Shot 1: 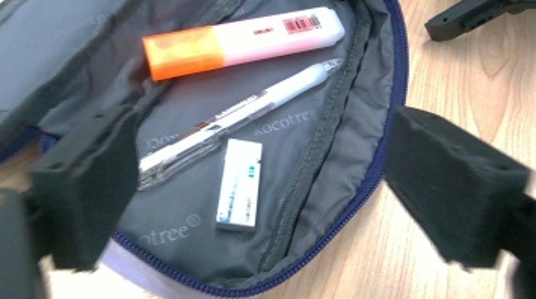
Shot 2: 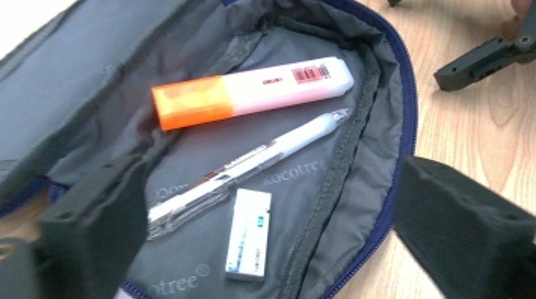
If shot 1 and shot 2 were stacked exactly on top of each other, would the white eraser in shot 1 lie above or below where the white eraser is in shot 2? above
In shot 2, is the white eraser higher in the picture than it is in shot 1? no
